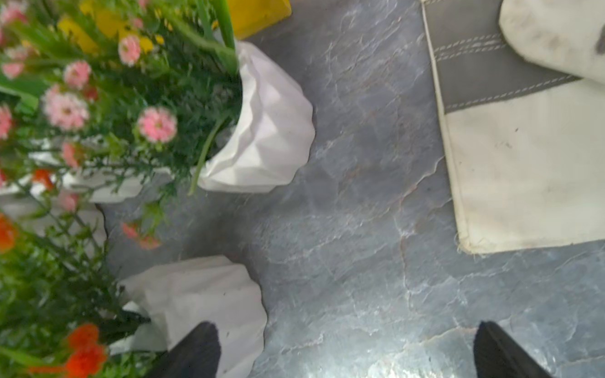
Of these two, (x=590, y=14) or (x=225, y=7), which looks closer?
(x=225, y=7)

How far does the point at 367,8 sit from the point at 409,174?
0.12 metres

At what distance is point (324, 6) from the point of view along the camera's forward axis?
23.7 centimetres

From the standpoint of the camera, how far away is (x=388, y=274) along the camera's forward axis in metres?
0.21

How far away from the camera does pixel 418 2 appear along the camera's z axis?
0.21 meters

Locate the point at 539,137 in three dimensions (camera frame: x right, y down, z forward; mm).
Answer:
(145, -29, 168)

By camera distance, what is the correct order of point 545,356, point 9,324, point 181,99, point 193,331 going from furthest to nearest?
point 545,356, point 181,99, point 9,324, point 193,331

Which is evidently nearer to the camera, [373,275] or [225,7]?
[225,7]

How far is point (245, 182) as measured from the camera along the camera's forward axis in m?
0.20

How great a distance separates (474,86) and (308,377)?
0.22 m

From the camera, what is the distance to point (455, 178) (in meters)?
0.19

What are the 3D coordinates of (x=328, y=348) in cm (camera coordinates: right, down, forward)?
(2.0, 10.3, 22.0)

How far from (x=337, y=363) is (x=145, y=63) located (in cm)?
20.1

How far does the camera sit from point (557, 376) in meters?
0.16

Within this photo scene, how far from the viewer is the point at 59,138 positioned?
13.0cm

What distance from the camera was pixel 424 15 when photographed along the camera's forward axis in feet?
0.65

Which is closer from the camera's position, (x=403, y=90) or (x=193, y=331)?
(x=193, y=331)

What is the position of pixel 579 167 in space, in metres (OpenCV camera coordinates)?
(0.162, -0.011, 0.158)

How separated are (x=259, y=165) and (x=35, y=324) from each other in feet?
0.35

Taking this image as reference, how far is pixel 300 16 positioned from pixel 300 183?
12.8 centimetres

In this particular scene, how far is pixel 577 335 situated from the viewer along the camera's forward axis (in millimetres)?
161

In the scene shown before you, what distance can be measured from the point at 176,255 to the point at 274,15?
7.93 inches

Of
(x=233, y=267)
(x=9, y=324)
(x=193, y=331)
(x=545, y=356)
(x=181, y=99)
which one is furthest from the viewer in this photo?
(x=233, y=267)
